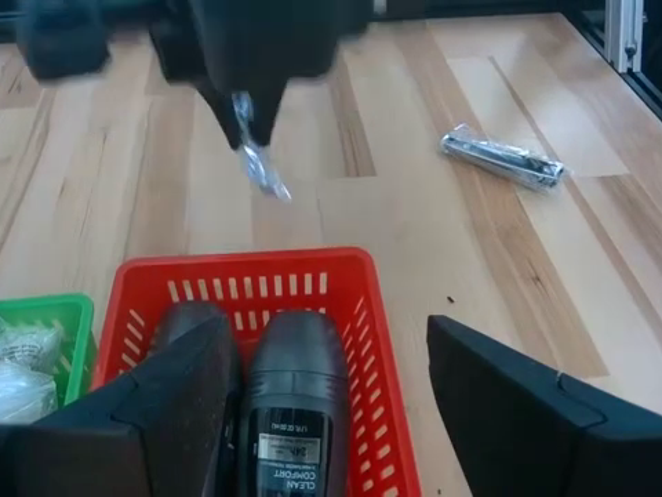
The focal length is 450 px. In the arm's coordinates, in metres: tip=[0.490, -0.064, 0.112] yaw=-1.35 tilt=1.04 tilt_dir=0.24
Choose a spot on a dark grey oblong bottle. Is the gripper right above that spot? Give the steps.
Dark grey oblong bottle: at (297, 405)
Going straight down, the gripper lands at: (331, 436)
Error right in the image ≈ -0.013 m
Error up in the image ≈ 0.010 m
Image right, in the arm's axes = (cos(yaw), sin(yaw)) = (cos(-1.35), sin(-1.35)) = (0.219, -0.976)
Image up, in the arm's axes = (-sin(yaw), cos(yaw)) = (0.976, 0.219)
Move = error right × image right + error up × image up = -0.013 × (0.219, -0.976) + 0.010 × (0.976, 0.219) = (0.007, 0.015) m
Goal = tip + move = (0.490, -0.064) + (0.007, 0.015) = (0.497, -0.049) m
Distance to move = √(0.007² + 0.015²) = 0.017 m
Lined up (within 0.02 m)? 0.017 < 0.02, so yes
